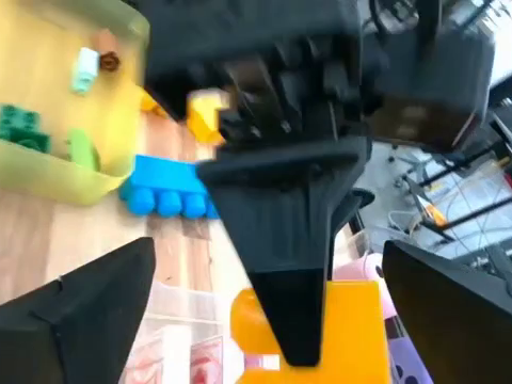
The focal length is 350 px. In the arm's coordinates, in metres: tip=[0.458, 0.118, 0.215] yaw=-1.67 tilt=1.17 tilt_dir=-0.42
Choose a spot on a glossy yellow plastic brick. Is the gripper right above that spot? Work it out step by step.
Glossy yellow plastic brick: at (355, 355)
Going straight down, the gripper lands at: (60, 382)
Error right in the picture ≈ 0.048 m
Error up in the picture ≈ -0.020 m (measured parallel to the ground, though from here the point appears above the landing spot)
Picture right, in the arm's axes = (cos(yaw), sin(yaw)) = (cos(-1.67), sin(-1.67)) = (-0.099, -0.995)
Picture up, in the arm's axes = (-sin(yaw), cos(yaw)) = (0.995, -0.099)
Move = error right × picture right + error up × picture up = 0.048 × (-0.099, -0.995) + (-0.020) × (0.995, -0.099) = (-0.025, -0.046) m
Target = tip + move = (0.458, 0.118) + (-0.025, -0.046) = (0.433, 0.072) m
Length of the move = √((-0.025)² + (-0.046)²) = 0.052 m
Lined up (within 0.02 m)? 0.052 ≥ 0.02, so no
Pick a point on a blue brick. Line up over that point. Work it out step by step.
Blue brick: at (163, 190)
Going straight down, the gripper lands at: (60, 382)
Error right in the picture ≈ 0.036 m
Error up in the picture ≈ 0.179 m
Picture right, in the arm's axes = (cos(yaw), sin(yaw)) = (cos(-1.67), sin(-1.67)) = (-0.099, -0.995)
Picture up, in the arm's axes = (-sin(yaw), cos(yaw)) = (0.995, -0.099)
Move = error right × picture right + error up × picture up = 0.036 × (-0.099, -0.995) + 0.179 × (0.995, -0.099) = (0.175, -0.054) m
Target = tip + move = (0.458, 0.118) + (0.175, -0.054) = (0.633, 0.064) m
Length of the move = √(0.175² + (-0.054)²) = 0.183 m
Lined up to begin with (within 0.02 m)? 0.183 ≥ 0.02, so no
